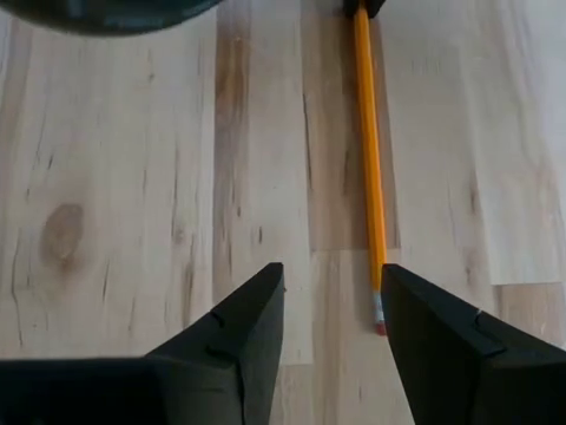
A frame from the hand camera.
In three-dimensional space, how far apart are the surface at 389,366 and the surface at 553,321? 3.4 in
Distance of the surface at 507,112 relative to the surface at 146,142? 7.4 in
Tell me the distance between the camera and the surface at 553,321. 7.0 in
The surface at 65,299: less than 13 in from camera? Yes
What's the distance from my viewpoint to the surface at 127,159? 7.2 in
